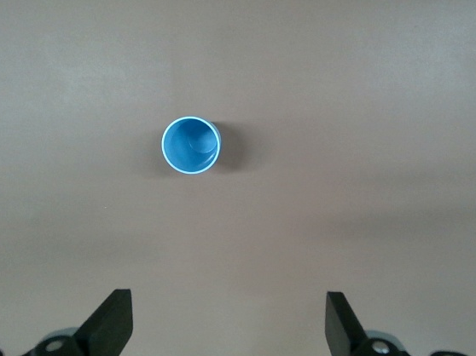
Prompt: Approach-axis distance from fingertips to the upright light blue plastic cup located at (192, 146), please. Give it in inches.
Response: 15.5 inches

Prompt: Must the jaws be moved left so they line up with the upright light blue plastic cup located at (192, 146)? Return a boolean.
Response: true

